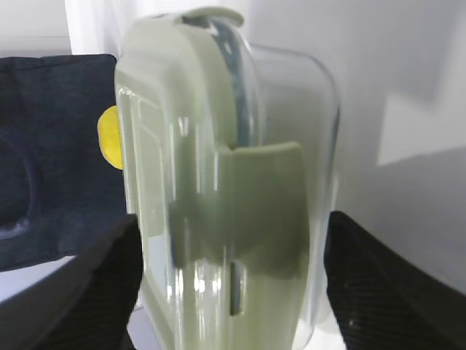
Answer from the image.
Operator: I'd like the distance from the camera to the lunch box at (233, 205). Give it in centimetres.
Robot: 9.0 cm
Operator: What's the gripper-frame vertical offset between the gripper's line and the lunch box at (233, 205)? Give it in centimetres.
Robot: 2.6 cm up
